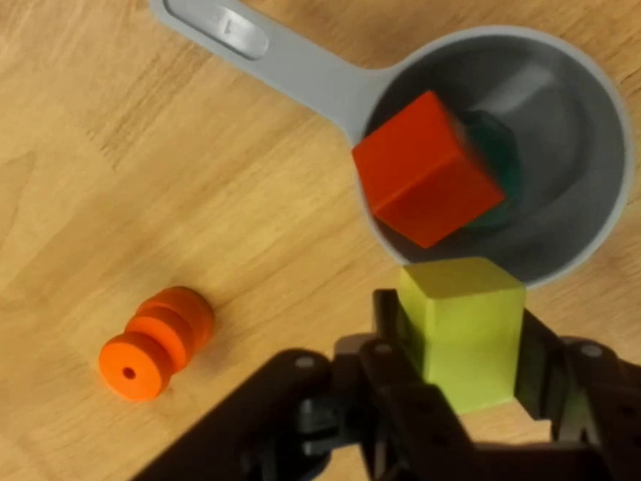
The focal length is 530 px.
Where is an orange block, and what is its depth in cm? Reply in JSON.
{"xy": [422, 170], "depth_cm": 15.5}
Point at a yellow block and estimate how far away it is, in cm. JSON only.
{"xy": [473, 342], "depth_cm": 14.2}
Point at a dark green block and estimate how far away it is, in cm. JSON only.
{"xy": [499, 156], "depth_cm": 19.9}
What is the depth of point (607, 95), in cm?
15.9
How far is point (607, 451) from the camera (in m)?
0.09
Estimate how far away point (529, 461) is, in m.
0.09
